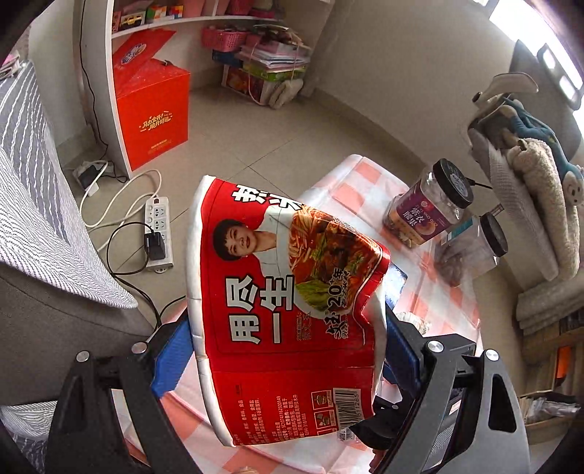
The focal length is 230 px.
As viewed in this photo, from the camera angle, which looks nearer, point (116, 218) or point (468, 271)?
point (468, 271)

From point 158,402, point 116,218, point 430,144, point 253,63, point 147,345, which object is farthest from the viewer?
point 430,144

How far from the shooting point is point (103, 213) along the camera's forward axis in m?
0.510

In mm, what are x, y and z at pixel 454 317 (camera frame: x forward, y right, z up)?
(362, 357, -161)

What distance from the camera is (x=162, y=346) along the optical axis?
0.229 ft

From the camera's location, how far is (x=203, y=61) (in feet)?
2.733

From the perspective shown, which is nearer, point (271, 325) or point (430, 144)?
point (271, 325)

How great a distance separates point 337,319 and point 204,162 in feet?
2.483

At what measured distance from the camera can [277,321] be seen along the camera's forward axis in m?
0.090

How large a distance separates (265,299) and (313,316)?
0.022 m

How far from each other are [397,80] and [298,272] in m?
1.227

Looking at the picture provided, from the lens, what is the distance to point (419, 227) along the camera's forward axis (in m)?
0.359

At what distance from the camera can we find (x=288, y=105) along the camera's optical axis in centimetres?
104.9

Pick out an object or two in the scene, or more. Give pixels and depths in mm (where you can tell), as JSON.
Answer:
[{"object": "checked table", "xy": [350, 182], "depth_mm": 442}, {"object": "crushed red instant-noodle cup", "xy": [285, 306], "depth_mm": 90}, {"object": "red box", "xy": [153, 116], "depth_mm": 523}, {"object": "grey striped cushion", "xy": [33, 204]}]

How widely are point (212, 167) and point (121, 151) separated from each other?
318 millimetres

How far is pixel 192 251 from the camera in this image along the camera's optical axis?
0.084m

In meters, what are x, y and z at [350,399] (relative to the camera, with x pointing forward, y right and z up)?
(0.085, 0.030, -0.076)

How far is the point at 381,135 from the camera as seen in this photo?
3.571ft
